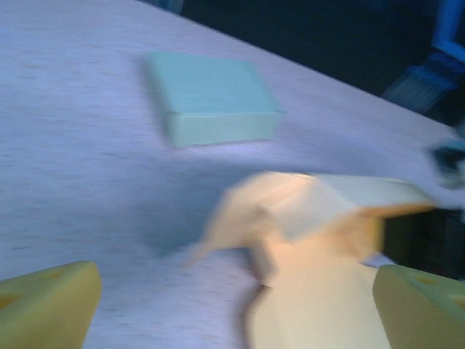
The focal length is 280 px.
<question>Which of the image's two halves, left or right, should you print if you want the part of the paper box at column 320, row 248 in the print?</question>
<answer>right</answer>
<question>Viewed in portrait after an anticlockwise quarter-turn, does the paper box at column 320, row 248 lie toward the top or bottom?</question>
<answer>top</answer>
